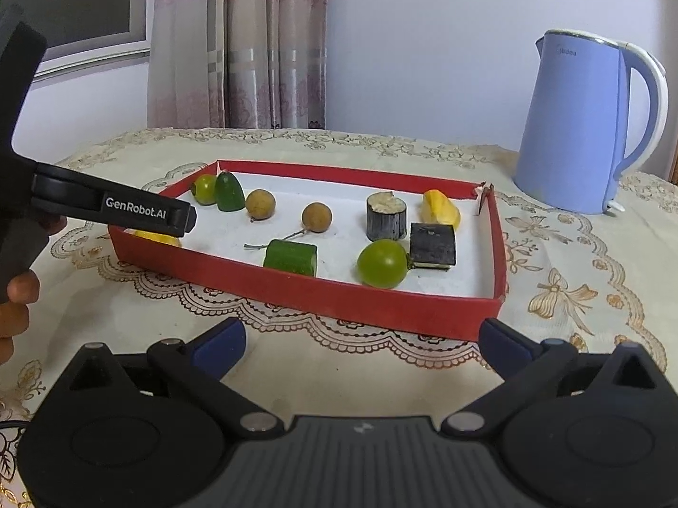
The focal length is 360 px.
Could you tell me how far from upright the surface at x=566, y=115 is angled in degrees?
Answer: 4°
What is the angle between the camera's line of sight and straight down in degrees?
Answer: 57°
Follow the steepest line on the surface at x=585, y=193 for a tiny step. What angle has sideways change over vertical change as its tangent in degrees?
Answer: 6°
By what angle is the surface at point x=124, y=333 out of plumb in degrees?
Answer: 90°
